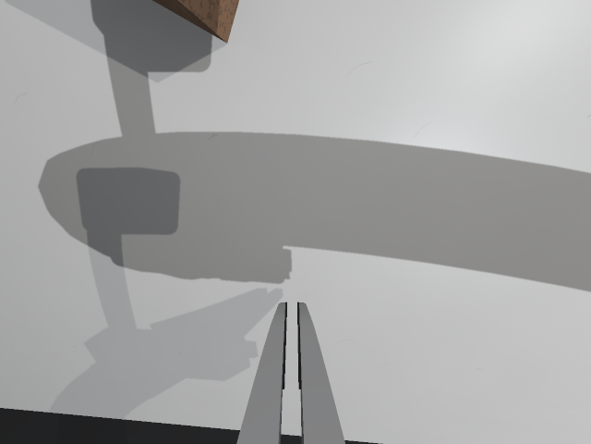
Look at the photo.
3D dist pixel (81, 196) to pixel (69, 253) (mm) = 47
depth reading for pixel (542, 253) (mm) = 110
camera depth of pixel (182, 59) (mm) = 90
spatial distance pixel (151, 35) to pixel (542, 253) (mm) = 205
